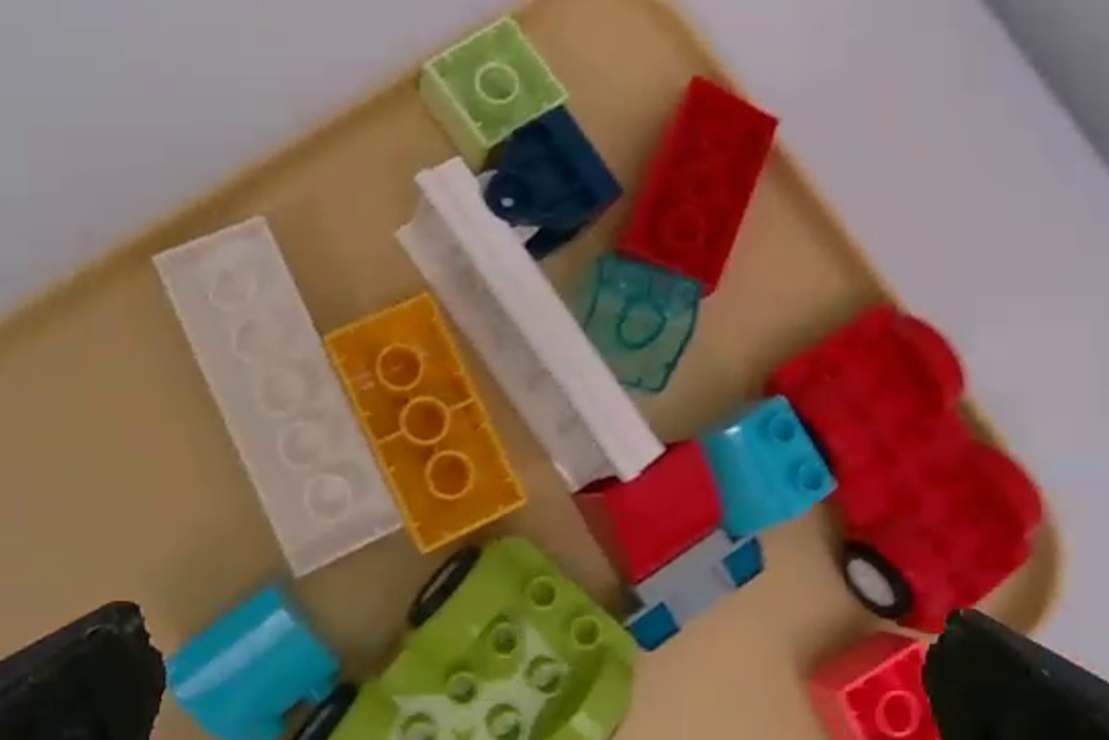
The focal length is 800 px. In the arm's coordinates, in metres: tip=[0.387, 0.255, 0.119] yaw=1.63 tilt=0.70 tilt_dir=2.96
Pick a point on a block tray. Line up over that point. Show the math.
Block tray: pixel (50, 395)
Going straight down, the gripper lands at: (450, 594)
Error right in the image ~ -0.111 m
Error up in the image ~ 0.055 m
Image right, in the arm's axes = (cos(yaw), sin(yaw)) = (cos(1.63), sin(1.63)) = (-0.059, 0.998)
Image up, in the arm's axes = (-sin(yaw), cos(yaw)) = (-0.998, -0.059)
Move = error right * image right + error up * image up = -0.111 * (-0.059, 0.998) + 0.055 * (-0.998, -0.059) = (-0.048, -0.114) m
New position = tip + move = (0.387, 0.255) + (-0.048, -0.114) = (0.339, 0.141) m
Distance to move = sqrt((-0.048)**2 + (-0.114)**2) = 0.124 m
Lined up already (within 0.02 m)? 0.124 >= 0.02, so no
